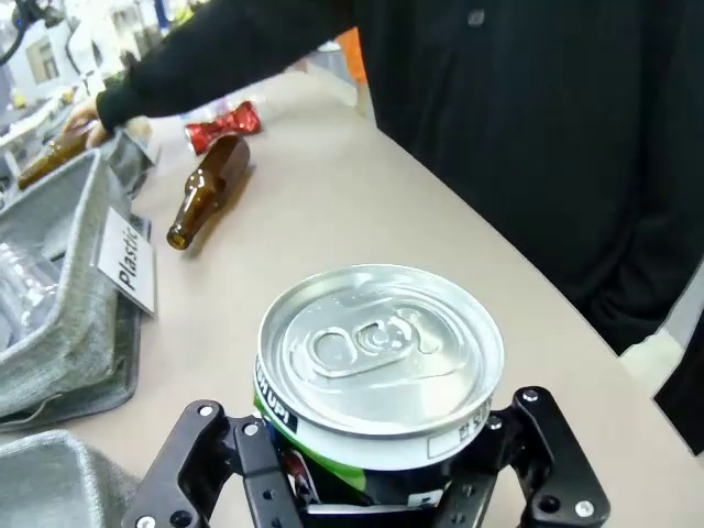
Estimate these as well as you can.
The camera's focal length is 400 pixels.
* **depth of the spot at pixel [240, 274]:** 37.3 cm
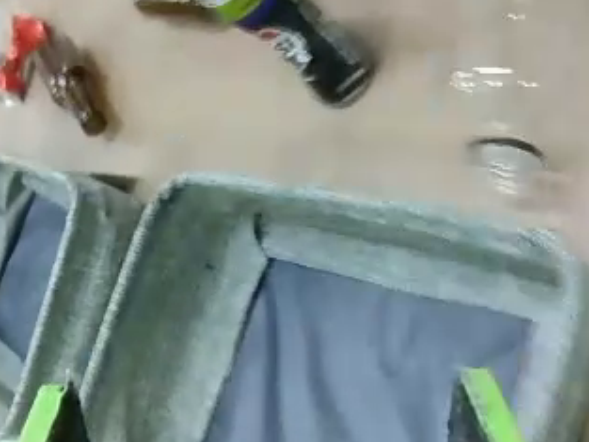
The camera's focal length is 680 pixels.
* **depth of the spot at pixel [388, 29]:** 48.6 cm
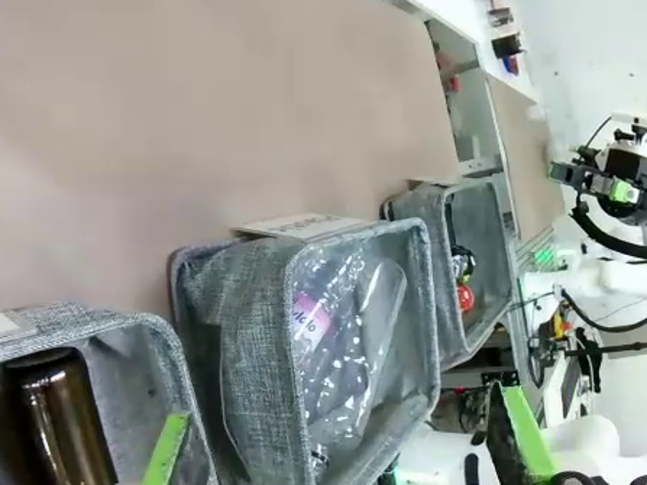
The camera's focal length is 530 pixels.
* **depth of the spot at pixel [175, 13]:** 44.1 cm
